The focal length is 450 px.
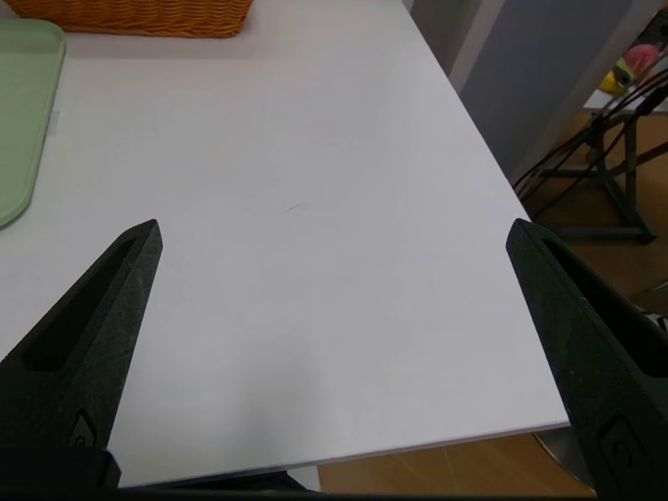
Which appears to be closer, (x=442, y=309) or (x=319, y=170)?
(x=442, y=309)

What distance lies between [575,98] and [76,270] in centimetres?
87.1

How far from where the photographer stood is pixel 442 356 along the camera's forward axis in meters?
0.306

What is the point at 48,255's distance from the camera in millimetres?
289

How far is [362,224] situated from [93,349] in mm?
294

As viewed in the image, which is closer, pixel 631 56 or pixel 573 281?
pixel 573 281

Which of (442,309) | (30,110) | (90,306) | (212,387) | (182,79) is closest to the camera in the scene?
(90,306)

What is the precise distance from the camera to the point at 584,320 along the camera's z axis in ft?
0.294

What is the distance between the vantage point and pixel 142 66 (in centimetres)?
42.6

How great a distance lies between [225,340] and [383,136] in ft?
0.819

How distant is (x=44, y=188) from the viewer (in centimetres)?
31.9

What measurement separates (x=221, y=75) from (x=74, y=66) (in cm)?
13.8

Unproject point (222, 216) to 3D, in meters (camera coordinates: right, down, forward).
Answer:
(-0.085, -0.026, 0.338)

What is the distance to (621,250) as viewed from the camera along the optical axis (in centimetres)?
150.7

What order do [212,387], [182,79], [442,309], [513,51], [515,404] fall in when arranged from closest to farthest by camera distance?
[212,387]
[515,404]
[442,309]
[182,79]
[513,51]

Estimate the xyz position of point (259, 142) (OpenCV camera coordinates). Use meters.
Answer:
(-0.066, -0.095, 0.392)

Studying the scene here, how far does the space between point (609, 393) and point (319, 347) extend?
0.221 metres

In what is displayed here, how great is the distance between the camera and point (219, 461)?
0.790 feet

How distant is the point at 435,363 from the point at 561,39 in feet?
2.173

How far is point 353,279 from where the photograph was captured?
1.075 feet

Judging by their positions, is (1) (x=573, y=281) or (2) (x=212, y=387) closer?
(1) (x=573, y=281)

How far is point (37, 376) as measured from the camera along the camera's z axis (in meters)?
0.067

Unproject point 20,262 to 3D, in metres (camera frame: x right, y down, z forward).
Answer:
(-0.209, 0.008, 0.282)
